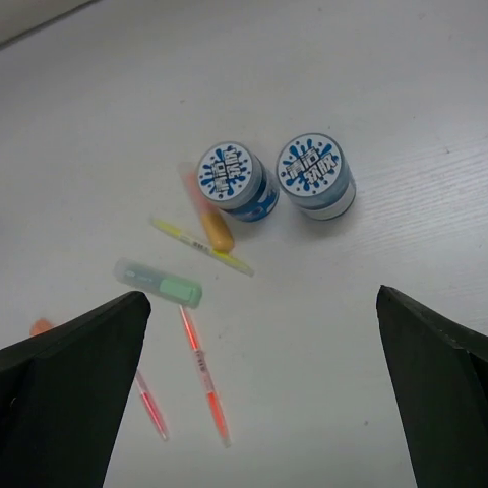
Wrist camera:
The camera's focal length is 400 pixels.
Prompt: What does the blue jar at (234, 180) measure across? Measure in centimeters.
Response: 5.9 centimeters

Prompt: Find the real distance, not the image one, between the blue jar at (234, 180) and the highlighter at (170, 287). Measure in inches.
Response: 5.9 inches

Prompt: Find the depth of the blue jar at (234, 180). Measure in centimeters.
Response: 38.1 centimeters

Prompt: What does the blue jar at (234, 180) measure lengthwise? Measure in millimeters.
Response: 89 millimeters

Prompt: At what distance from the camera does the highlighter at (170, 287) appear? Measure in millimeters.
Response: 449 millimeters

